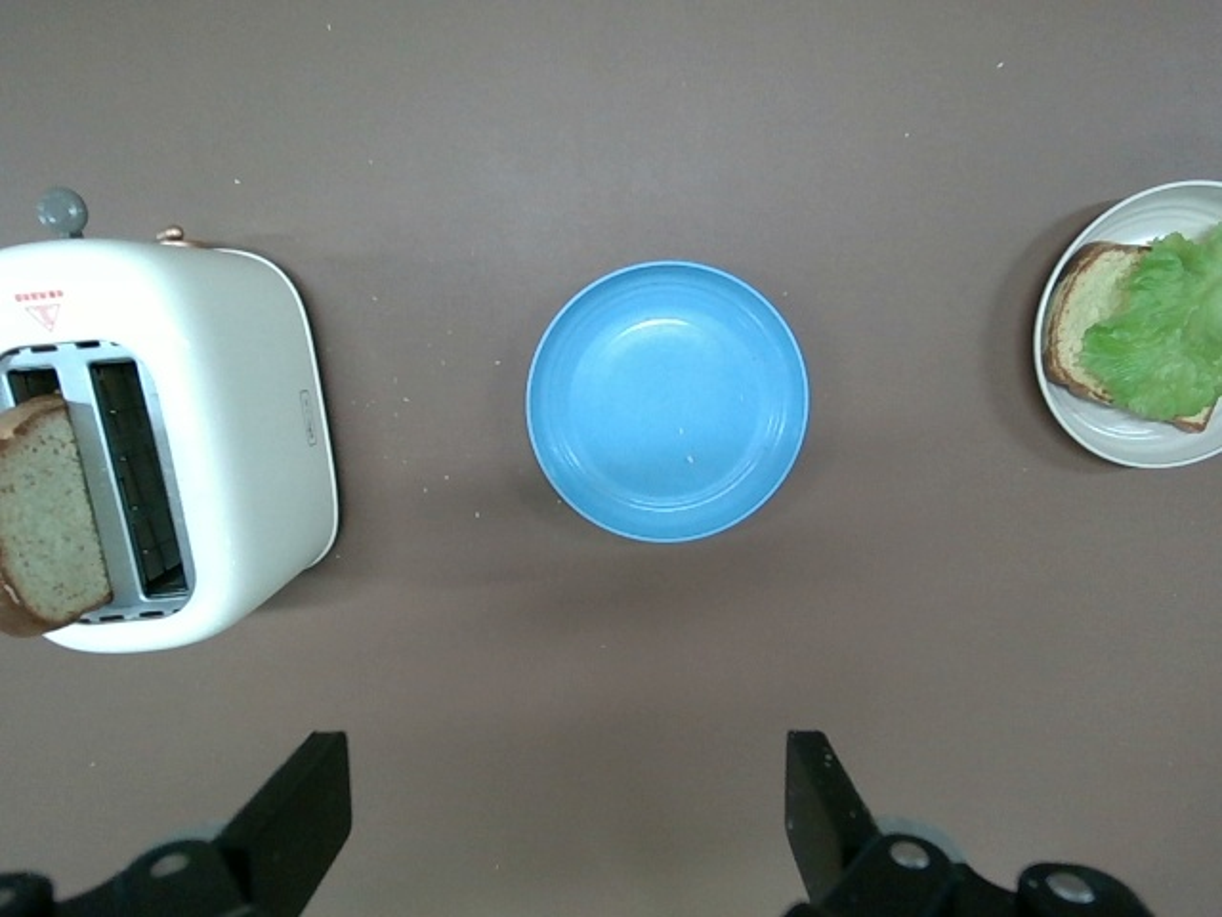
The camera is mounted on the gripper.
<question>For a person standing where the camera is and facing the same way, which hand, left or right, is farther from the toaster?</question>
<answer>right</answer>
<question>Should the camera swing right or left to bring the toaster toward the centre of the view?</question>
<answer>left</answer>
